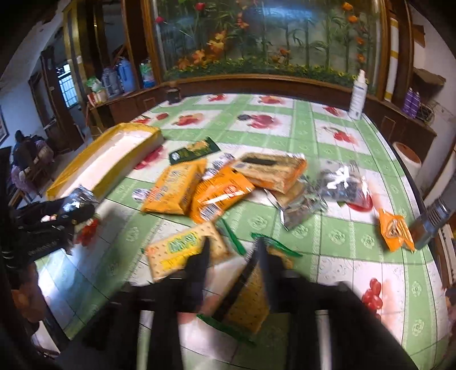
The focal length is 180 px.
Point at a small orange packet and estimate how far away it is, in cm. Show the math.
Location: (216, 194)
Edge pixels: (189, 215), (242, 174)
Apparent span = sqrt((242 - 189)**2 + (215 - 174)**2) = 67 px
Actual span ~ 8.7 cm
Depth = focal length * actual span / apparent span = 180 * 8.7 / 67 = 23.4 cm
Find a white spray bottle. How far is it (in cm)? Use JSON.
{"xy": [360, 86], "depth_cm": 34.8}
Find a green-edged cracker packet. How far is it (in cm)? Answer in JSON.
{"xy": [198, 149], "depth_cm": 32.0}
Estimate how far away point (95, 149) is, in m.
0.36
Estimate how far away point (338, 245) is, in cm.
17.9
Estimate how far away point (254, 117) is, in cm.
43.2
